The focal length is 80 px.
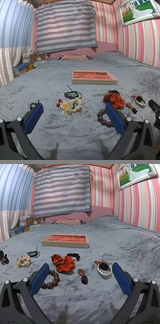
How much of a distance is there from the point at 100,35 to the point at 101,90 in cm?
217.8

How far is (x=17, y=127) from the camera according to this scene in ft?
0.138

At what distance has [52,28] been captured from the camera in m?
1.704

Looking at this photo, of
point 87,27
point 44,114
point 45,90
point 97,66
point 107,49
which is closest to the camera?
point 44,114

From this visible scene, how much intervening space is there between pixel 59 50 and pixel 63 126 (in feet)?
6.758

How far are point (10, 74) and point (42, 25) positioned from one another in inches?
65.52

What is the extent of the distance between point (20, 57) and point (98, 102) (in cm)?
229.5

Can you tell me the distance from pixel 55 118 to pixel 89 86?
302 mm

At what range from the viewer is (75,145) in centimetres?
14.0

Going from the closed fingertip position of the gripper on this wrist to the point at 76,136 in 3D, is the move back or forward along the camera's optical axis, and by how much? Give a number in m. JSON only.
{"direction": "forward", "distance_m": 0.038}

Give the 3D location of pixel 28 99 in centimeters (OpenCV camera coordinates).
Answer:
(-25.5, 9.9, 30.2)

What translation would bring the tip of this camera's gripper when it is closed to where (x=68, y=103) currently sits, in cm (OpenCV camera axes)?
(-3.1, 5.2, 14.0)

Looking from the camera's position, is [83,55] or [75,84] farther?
[83,55]

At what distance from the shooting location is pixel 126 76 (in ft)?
2.147

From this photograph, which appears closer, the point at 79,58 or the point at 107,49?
the point at 79,58

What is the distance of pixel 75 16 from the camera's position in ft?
5.274

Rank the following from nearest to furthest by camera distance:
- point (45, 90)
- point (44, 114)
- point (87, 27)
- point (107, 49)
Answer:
1. point (44, 114)
2. point (45, 90)
3. point (87, 27)
4. point (107, 49)

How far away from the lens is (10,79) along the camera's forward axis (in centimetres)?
114.8

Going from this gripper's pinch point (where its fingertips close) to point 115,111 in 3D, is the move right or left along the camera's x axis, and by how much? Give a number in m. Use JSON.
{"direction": "right", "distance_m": 0.057}

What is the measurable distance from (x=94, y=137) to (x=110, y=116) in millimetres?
131

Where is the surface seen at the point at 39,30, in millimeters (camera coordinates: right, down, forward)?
(-1186, -1500, 1681)

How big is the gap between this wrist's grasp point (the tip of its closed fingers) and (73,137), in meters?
0.126

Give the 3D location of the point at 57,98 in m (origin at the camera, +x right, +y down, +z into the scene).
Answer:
(-0.108, 0.088, 0.342)

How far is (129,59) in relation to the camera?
1298mm

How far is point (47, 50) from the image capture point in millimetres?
1916

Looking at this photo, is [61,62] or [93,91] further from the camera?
[61,62]

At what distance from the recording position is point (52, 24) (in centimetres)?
165.1
